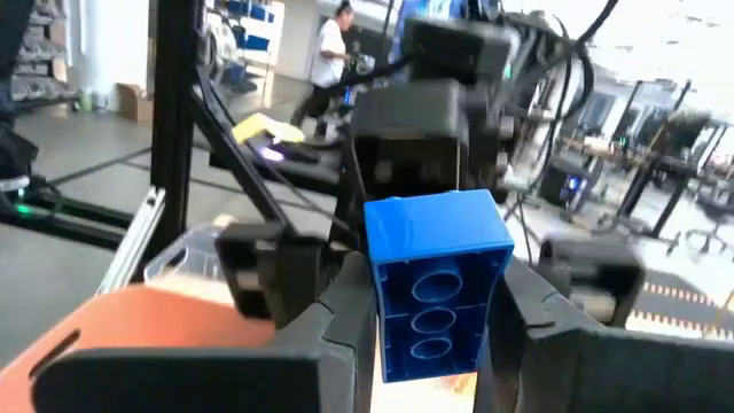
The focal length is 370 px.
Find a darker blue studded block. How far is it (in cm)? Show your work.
Position in the image: (439, 240)
Endpoints: (377, 291), (499, 277)
Span in the image = sqrt((499 - 377)^2 + (291 - 277)^2) = 123 px
Actual span: about 2.8 cm
Distance = focal length * actual span / span in the image = 370 * 2.8 / 123 = 8.4 cm
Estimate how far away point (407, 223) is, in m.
0.084
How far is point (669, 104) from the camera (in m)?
4.212
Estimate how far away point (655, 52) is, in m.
4.177
